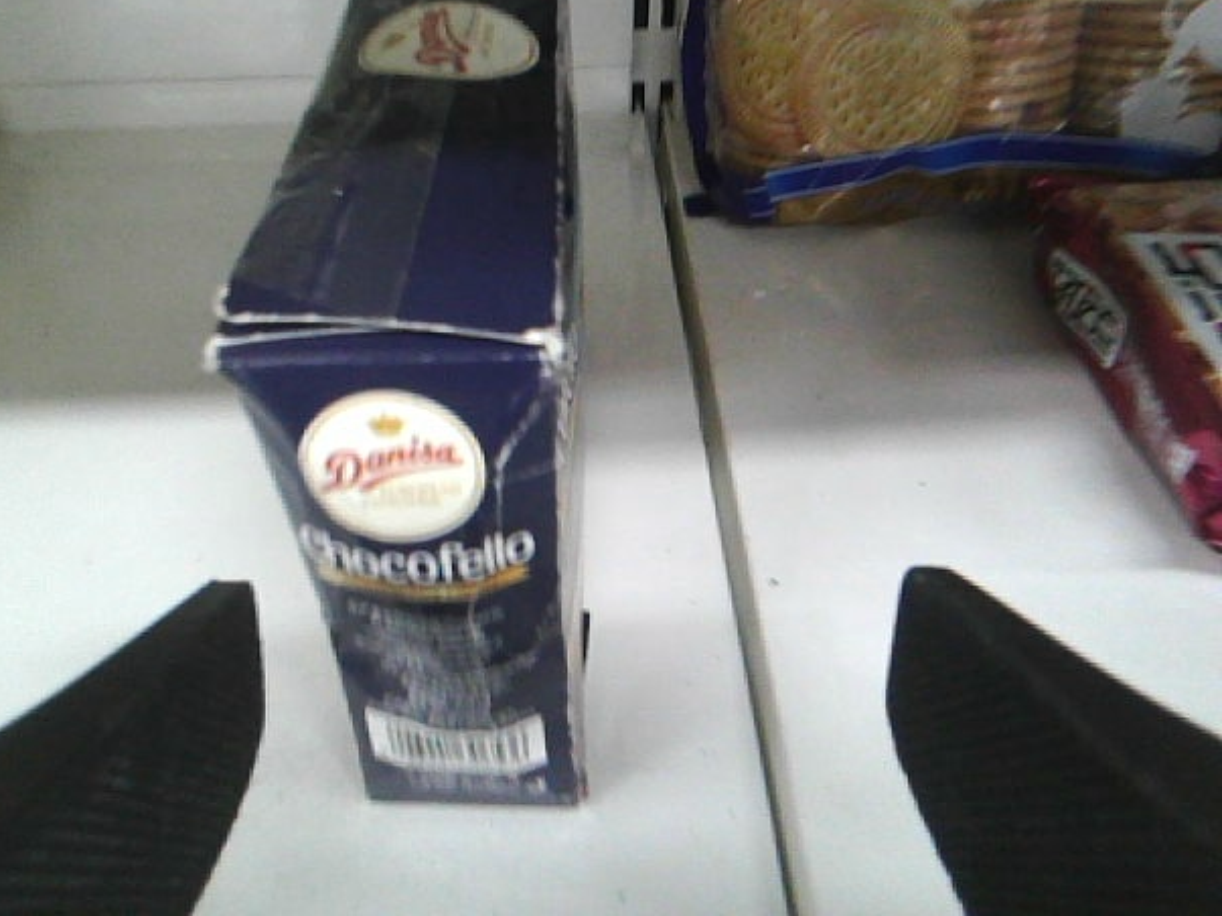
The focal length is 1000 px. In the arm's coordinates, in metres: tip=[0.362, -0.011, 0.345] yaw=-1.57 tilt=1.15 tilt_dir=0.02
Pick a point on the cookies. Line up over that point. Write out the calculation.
Cookies: at (434, 554)
Where the gripper would land: (584, 914)
Offset right in the picture ≈ -0.021 m
Offset up in the picture ≈ 0.021 m
Picture right, in the arm's axes = (cos(yaw), sin(yaw)) = (cos(-1.57), sin(-1.57)) = (0.001, -1.000)
Picture up, in the arm's axes = (-sin(yaw), cos(yaw)) = (1.000, 0.001)
Move = offset right × picture right + offset up × picture up = -0.021 × (0.001, -1.000) + 0.021 × (1.000, 0.001) = (0.021, 0.021) m
Goal = tip + move = (0.362, -0.011) + (0.021, 0.021) = (0.383, 0.010) m
Length of the move = √(0.021² + 0.021²) = 0.030 m
Already lined up (within 0.02 m)? 0.030 ≥ 0.02, so no
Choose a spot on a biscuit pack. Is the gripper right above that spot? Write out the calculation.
Biscuit pack: at (898, 65)
Where the gripper would land: (584, 914)
Offset right in the picture ≈ 0.096 m
Offset up in the picture ≈ 0.222 m
Picture right, in the arm's axes = (cos(yaw), sin(yaw)) = (cos(-1.57), sin(-1.57)) = (0.001, -1.000)
Picture up, in the arm's axes = (-sin(yaw), cos(yaw)) = (1.000, 0.001)
Move = offset right × picture right + offset up × picture up = 0.096 × (0.001, -1.000) + 0.222 × (1.000, 0.001) = (0.222, -0.096) m
Goal = tip + move = (0.362, -0.011) + (0.222, -0.096) = (0.584, -0.107) m
Length of the move = √(0.222² + (-0.096)²) = 0.242 m
Lined up (within 0.02 m)? 0.242 ≥ 0.02, so no
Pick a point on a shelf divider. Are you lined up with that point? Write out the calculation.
Shelf divider: at (724, 493)
Where the gripper would land: (584, 914)
Offset right in the picture ≈ 0.037 m
Offset up in the picture ≈ 0.104 m
Picture right, in the arm's axes = (cos(yaw), sin(yaw)) = (cos(-1.57), sin(-1.57)) = (0.001, -1.000)
Picture up, in the arm's axes = (-sin(yaw), cos(yaw)) = (1.000, 0.001)
Move = offset right × picture right + offset up × picture up = 0.037 × (0.001, -1.000) + 0.104 × (1.000, 0.001) = (0.104, -0.037) m
Goal = tip + move = (0.362, -0.011) + (0.104, -0.037) = (0.466, -0.048) m
Length of the move = √(0.104² + (-0.037)²) = 0.110 m
Lined up (within 0.02 m)? 0.110 ≥ 0.02, so no
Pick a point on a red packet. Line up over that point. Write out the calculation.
Red packet: at (1141, 349)
Where the gripper would land: (584, 914)
Offset right in the picture ≈ 0.136 m
Offset up in the picture ≈ 0.118 m
Picture right, in the arm's axes = (cos(yaw), sin(yaw)) = (cos(-1.57), sin(-1.57)) = (0.001, -1.000)
Picture up, in the arm's axes = (-sin(yaw), cos(yaw)) = (1.000, 0.001)
Move = offset right × picture right + offset up × picture up = 0.136 × (0.001, -1.000) + 0.118 × (1.000, 0.001) = (0.118, -0.136) m
Goal = tip + move = (0.362, -0.011) + (0.118, -0.136) = (0.480, -0.147) m
Length of the move = √(0.118² + (-0.136)²) = 0.180 m
Already lined up (within 0.02 m)? 0.180 ≥ 0.02, so no
